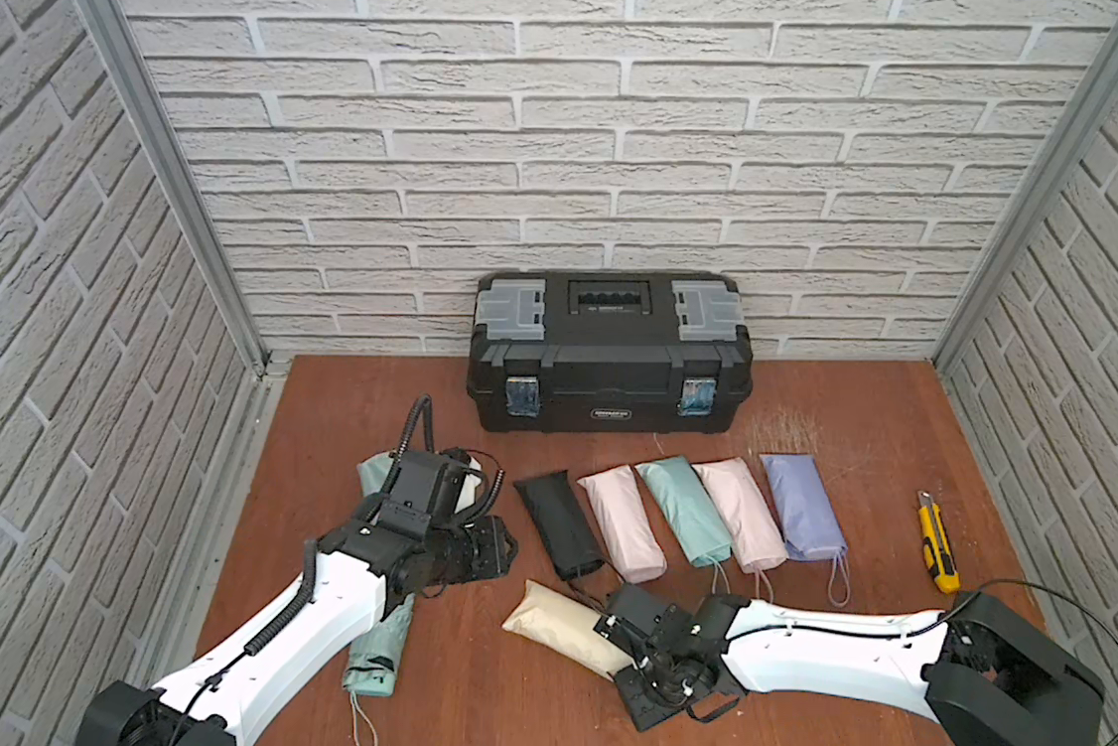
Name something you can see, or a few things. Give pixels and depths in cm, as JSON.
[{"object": "lavender sleeved umbrella", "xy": [810, 527], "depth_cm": 99.4}, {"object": "yellow utility knife", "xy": [938, 552], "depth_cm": 98.3}, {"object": "black sleeved umbrella", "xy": [554, 506], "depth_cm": 101.8}]
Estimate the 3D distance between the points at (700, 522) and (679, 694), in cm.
37.0
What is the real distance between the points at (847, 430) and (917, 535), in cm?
19.9
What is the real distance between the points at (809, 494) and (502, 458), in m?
0.452
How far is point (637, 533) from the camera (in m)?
0.972
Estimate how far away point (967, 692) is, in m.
0.452
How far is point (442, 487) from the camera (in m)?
0.678
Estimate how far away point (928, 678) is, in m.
0.475
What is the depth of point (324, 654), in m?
0.534
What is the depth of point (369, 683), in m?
0.851
